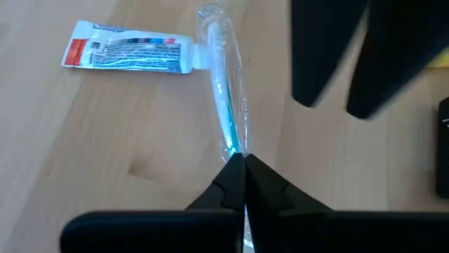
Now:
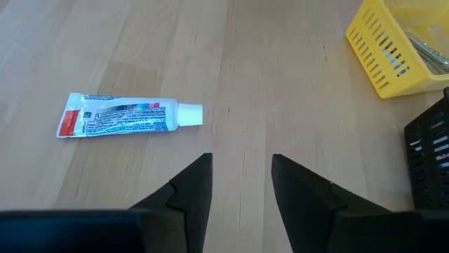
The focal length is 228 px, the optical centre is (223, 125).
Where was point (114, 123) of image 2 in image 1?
[124, 56]
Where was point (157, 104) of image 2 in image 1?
[172, 40]
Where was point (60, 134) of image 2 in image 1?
[65, 63]
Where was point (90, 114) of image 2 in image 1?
[98, 44]
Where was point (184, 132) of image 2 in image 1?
[198, 77]
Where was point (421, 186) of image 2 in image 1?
[448, 165]
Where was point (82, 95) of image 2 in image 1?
[91, 24]
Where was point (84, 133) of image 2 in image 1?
[91, 65]
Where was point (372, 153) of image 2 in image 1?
[398, 125]
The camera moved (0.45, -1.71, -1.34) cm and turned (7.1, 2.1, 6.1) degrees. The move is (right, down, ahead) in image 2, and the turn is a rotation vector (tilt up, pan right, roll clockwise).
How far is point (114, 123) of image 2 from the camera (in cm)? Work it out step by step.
In image 1: (124, 56)
Lens distortion: small
With the camera's turn undone = (124, 56) rotated by (-7.1, -2.1, -6.1) degrees = (111, 96)
Parallax in y = 96 - 123 = -27 px
Pixels from centre = 96 - 125 = -29 px
Depth = (focal length * move down - pixels from centre * move ahead) / parallax = (228 * (-1.71) - (-29) * (-1.34)) / (-27) = (-389.88 - 38.86) / (-27) = -428.74 / (-27) = 15.9 cm
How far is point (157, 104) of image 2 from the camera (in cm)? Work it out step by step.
In image 1: (172, 40)
Lens distortion: small
With the camera's turn undone = (172, 40) rotated by (-7.1, -2.1, -6.1) degrees = (158, 76)
Parallax in y = 76 - 104 = -28 px
Pixels from centre = 76 - 125 = -49 px
Depth = (focal length * move down - pixels from centre * move ahead) / parallax = (228 * (-1.71) - (-49) * (-1.34)) / (-28) = (-389.88 - 65.66) / (-28) = -455.54 / (-28) = 16.3 cm
